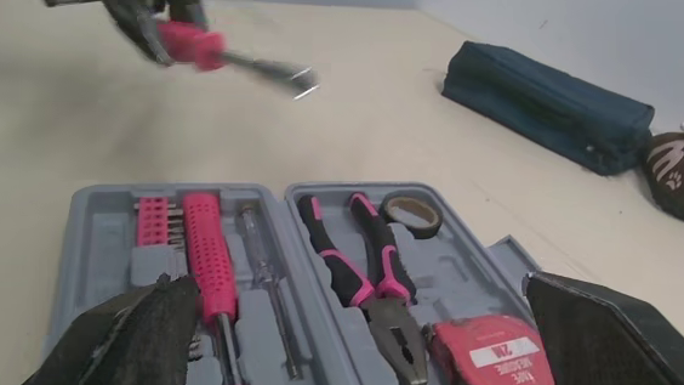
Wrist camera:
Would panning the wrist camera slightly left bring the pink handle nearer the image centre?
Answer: yes
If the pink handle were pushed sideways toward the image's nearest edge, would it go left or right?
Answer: left
